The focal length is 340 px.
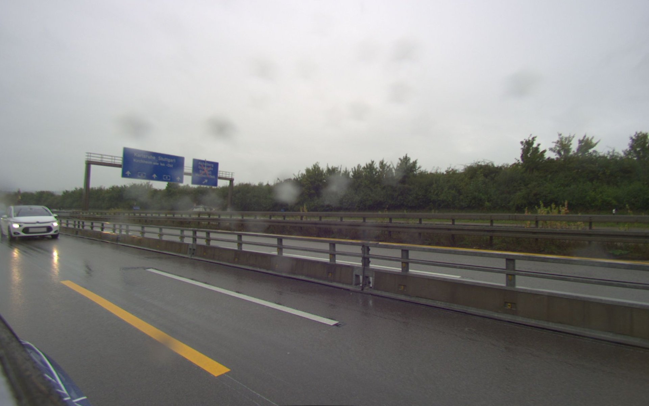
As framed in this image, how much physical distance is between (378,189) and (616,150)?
23.2m

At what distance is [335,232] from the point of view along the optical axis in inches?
645

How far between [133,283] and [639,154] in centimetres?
5927

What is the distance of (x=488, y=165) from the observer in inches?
1484

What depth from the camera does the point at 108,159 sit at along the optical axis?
4689 cm

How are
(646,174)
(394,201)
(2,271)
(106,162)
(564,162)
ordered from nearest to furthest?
(2,271), (646,174), (564,162), (394,201), (106,162)

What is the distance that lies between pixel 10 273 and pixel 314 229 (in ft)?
36.6

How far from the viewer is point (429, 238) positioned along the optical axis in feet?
42.4

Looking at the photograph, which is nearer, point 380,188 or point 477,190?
point 477,190

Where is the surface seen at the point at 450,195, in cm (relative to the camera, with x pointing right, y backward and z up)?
(1443, -3714, 69)

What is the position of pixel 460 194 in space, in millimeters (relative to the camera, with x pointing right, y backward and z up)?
(15645, -37343, 824)

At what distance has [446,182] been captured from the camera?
3839 centimetres

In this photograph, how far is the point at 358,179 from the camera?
48.7 metres

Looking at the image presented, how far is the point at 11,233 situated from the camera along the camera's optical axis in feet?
51.9

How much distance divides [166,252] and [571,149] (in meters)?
37.2

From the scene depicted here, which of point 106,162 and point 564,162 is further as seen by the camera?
point 106,162

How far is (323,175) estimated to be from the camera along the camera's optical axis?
50.9 m

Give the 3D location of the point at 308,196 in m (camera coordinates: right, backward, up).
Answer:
(-1.78, -52.71, 0.90)

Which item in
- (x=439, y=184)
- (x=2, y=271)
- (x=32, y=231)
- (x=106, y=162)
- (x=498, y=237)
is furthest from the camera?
(x=106, y=162)

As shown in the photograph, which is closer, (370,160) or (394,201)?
(394,201)

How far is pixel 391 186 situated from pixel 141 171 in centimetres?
3628

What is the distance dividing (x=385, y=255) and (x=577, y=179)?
31.4m

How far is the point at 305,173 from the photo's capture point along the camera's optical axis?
174 feet
